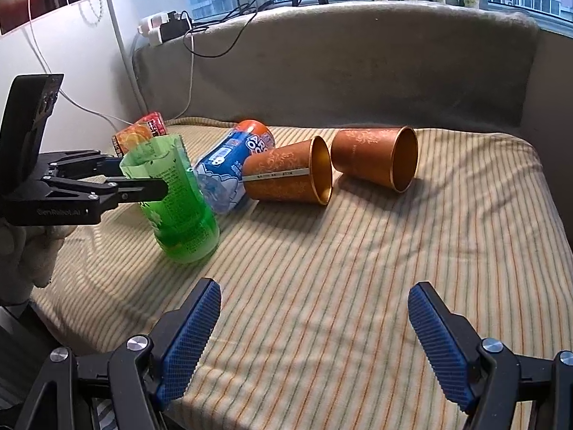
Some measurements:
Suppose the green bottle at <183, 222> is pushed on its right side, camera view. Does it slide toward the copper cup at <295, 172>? no
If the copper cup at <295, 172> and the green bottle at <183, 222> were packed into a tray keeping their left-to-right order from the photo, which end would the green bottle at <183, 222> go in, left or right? left
